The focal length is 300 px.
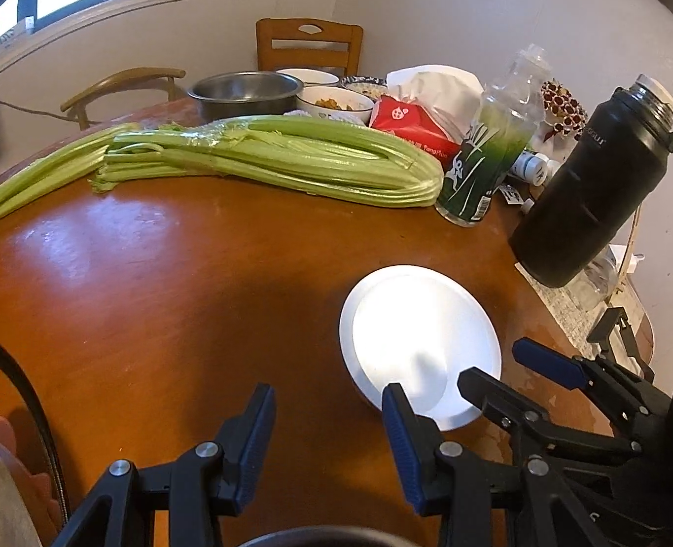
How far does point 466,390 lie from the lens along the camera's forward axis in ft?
0.461

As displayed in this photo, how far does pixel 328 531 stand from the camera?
102 millimetres

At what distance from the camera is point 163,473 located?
0.205 ft

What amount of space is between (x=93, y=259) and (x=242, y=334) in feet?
0.567

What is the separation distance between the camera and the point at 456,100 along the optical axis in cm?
32.6

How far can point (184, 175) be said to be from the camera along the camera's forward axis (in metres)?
0.308

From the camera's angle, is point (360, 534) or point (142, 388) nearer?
point (360, 534)

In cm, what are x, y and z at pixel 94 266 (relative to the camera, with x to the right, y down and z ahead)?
(-22.2, -1.5, 21.3)

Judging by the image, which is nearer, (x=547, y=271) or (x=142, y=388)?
(x=142, y=388)

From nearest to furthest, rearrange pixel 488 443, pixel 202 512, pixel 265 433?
1. pixel 202 512
2. pixel 265 433
3. pixel 488 443

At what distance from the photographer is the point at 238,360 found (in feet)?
0.635

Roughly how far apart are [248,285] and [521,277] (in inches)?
11.82

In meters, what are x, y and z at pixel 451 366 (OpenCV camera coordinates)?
(0.077, 0.060, 0.184)

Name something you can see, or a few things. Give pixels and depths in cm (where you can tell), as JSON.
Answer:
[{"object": "green bottle", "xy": [492, 157], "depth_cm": 26.4}, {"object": "steel bowl", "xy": [326, 538], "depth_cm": 10.0}, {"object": "white round-topped bowl", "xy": [418, 344], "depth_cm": 19.5}, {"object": "brown round table", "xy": [162, 290], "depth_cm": 21.4}, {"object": "black flask", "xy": [586, 191]}]

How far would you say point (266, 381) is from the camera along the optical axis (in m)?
0.189

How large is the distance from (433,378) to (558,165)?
494 mm

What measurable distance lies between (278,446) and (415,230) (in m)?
0.249

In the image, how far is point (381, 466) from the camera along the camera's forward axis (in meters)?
0.166
